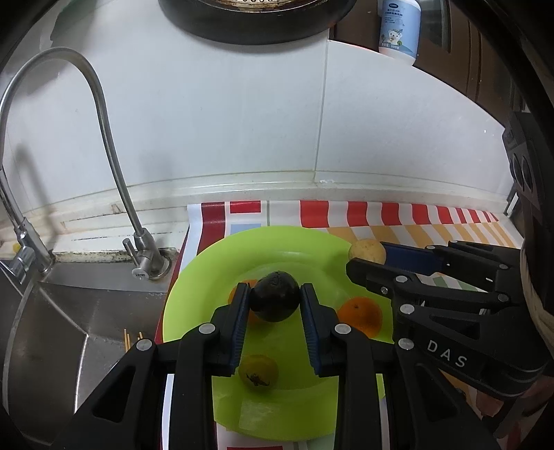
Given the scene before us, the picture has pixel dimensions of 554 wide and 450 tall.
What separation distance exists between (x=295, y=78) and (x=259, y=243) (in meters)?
0.200

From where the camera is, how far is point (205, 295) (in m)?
0.188

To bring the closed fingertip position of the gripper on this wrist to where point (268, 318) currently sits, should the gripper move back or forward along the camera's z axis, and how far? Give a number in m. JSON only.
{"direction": "back", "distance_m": 0.020}

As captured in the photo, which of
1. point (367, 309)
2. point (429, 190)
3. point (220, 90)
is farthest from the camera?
point (429, 190)

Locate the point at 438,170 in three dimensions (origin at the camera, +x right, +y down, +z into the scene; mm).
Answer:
(307, -121, 298)

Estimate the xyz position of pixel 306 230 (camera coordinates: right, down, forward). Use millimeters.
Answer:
(37, -6, 250)

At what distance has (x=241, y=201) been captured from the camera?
0.926ft

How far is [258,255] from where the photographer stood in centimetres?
23.1

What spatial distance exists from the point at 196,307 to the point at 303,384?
114 millimetres

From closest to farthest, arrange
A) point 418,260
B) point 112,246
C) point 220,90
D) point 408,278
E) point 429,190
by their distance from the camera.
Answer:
point 408,278 < point 418,260 < point 220,90 < point 112,246 < point 429,190

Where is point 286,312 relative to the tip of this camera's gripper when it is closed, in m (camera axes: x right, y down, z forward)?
(0.006, 0.007, -0.021)

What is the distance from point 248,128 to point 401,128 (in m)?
0.222

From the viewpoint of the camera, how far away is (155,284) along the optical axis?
8.98 inches

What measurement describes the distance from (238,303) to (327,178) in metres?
0.247

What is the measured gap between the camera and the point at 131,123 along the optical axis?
7.87 inches

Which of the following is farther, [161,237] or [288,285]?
[161,237]

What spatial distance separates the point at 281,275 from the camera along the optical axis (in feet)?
0.379

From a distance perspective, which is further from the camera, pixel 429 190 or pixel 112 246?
pixel 429 190

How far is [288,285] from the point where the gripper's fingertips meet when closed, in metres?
0.022

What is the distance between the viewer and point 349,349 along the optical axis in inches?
2.51

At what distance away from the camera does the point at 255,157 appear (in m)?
0.263

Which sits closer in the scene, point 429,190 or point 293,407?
point 293,407

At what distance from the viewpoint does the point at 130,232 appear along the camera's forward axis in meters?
0.273

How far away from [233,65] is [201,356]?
26.0 centimetres

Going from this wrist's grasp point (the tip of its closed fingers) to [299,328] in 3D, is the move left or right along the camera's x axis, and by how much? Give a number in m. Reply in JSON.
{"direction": "right", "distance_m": 0.022}

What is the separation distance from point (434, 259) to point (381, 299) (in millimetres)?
79

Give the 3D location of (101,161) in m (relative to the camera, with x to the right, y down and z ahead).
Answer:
(-0.254, -0.108, 0.222)
